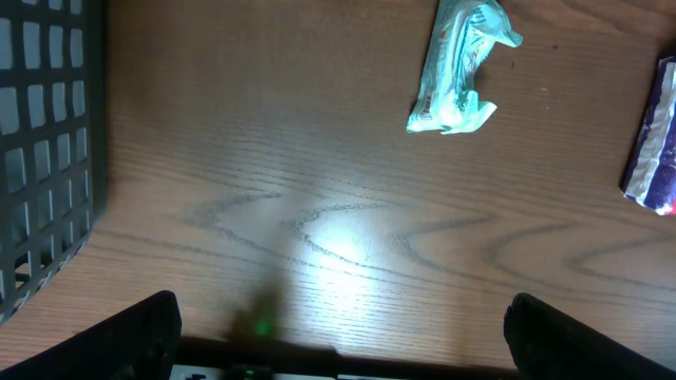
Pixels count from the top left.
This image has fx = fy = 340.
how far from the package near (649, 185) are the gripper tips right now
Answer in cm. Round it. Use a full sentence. The Euclidean distance from the gripper fingertips to the package near (649, 185) is 35 cm.
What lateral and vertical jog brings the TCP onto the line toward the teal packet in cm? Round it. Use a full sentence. Centering the claw on the teal packet means moving it 10 cm right and 7 cm up.
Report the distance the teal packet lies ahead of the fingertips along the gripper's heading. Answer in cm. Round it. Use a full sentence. The forward distance from the fingertips along the gripper's axis to the teal packet is 20 cm.
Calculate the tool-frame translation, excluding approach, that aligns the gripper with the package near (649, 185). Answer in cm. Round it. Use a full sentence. The in-plane displacement from the gripper axis to the package near (649, 185) amounts to 28 cm right and 6 cm down.
